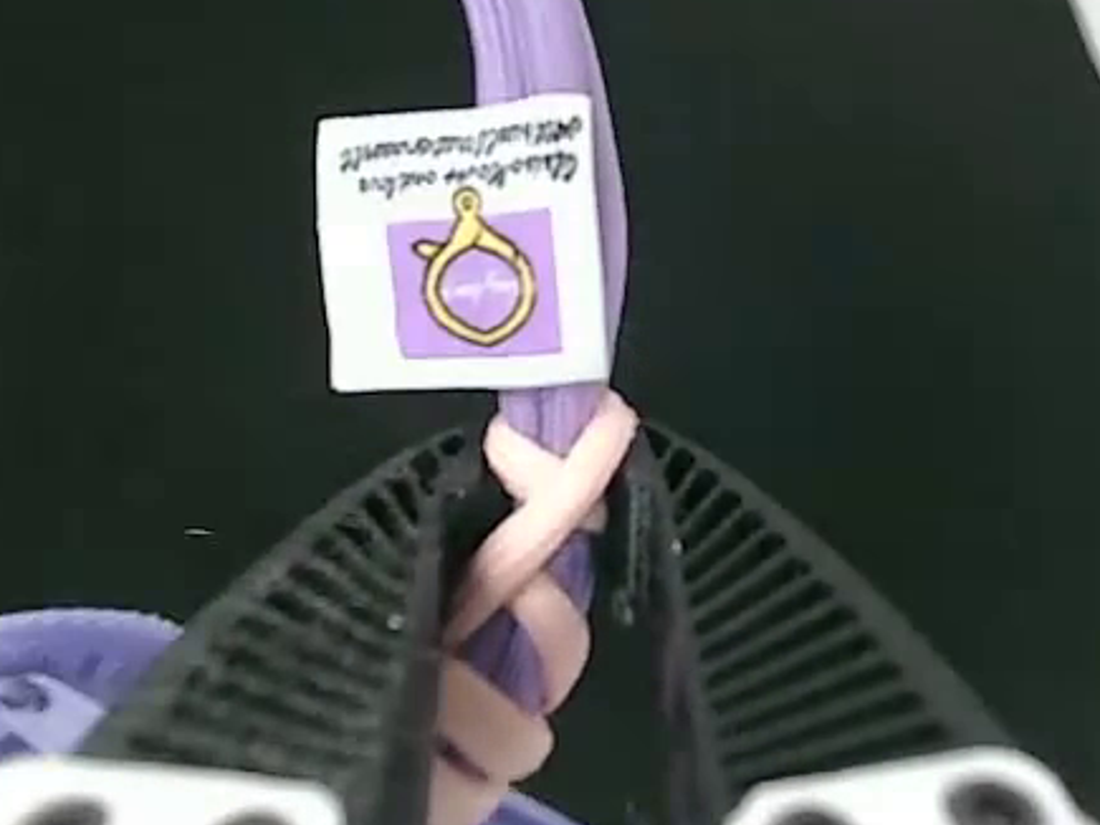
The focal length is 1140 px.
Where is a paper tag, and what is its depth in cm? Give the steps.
Position in the image: (456, 213)
Edges: (450, 111), (469, 387)
Apparent size = √((469 − 450)² + (387 − 111)²) = 277 px
Actual size ≈ 2.9 cm
Distance = focal length × actual size / apparent size = 1140 × 2.9 / 277 = 11.9 cm
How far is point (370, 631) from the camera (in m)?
0.096
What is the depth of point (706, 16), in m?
0.510
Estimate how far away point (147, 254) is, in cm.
39.9
